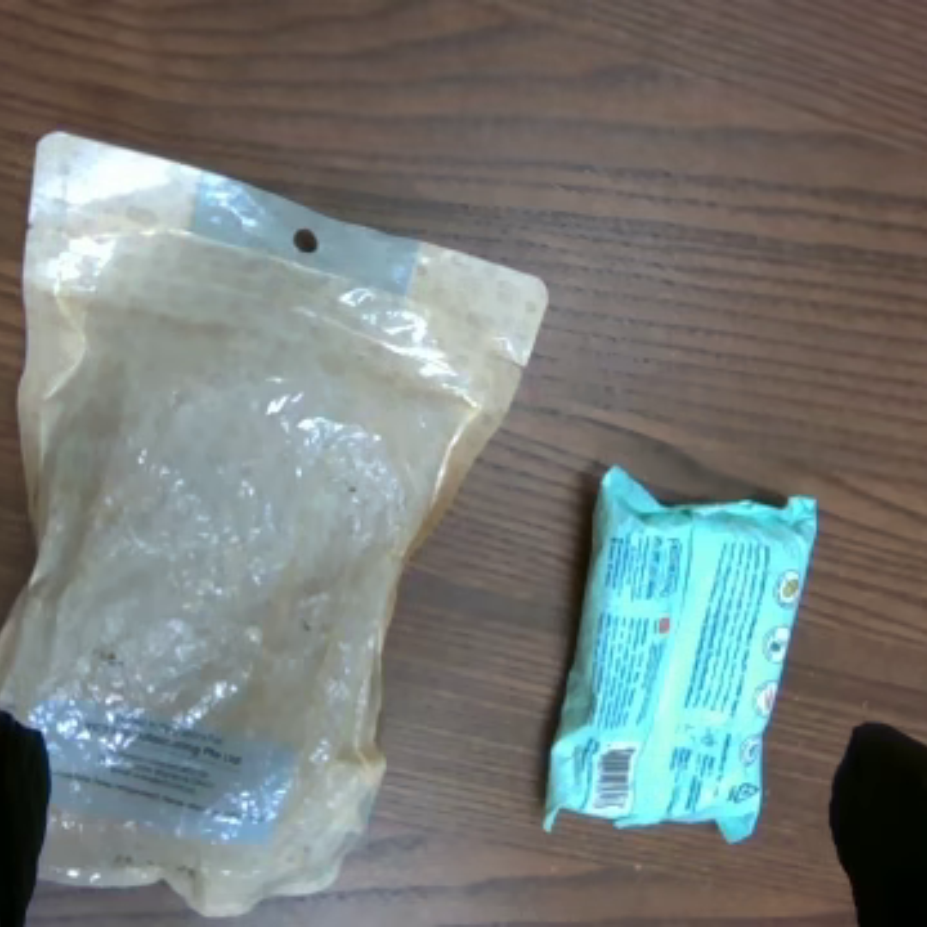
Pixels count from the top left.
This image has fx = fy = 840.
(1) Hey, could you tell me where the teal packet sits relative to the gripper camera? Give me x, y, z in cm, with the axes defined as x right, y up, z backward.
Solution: (8.9, -3.3, -27.5)
